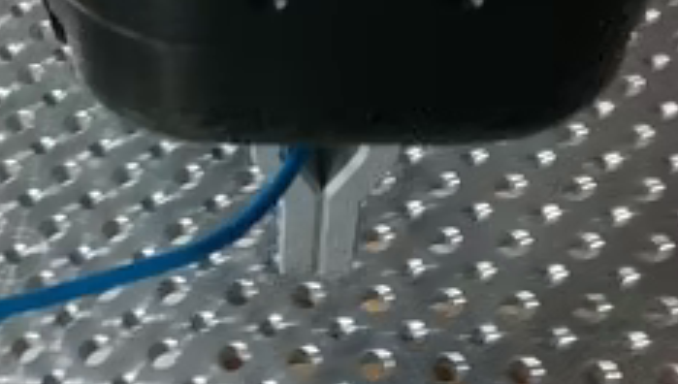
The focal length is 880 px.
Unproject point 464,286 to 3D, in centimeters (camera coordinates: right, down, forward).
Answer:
(3.6, 2.7, 26.2)

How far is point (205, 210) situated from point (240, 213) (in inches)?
0.53

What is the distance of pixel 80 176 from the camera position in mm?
279

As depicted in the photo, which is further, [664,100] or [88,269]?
[664,100]

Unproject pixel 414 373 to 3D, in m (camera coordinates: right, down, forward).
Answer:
(0.021, 0.050, 0.248)

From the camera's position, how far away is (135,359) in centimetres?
24.7

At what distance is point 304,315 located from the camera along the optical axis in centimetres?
25.6

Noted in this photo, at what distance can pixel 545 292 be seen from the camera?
0.262 meters

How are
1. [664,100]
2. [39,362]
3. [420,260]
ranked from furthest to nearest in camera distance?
[664,100] > [420,260] > [39,362]

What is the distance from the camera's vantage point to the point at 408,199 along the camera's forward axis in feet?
0.907

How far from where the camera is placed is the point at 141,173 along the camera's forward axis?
280mm

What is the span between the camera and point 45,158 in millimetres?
282

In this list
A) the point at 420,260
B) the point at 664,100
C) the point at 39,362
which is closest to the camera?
the point at 39,362

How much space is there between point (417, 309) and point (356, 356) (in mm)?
23

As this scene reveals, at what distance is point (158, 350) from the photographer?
0.822 ft

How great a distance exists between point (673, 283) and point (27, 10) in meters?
0.235

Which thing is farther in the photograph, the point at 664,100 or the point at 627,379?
the point at 664,100

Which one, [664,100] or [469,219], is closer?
[469,219]

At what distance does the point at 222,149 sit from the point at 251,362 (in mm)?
73

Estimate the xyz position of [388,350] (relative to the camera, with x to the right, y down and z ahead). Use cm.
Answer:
(1.4, 4.5, 25.1)

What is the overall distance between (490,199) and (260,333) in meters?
0.082

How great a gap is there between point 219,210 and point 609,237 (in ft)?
0.382

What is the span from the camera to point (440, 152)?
0.937ft
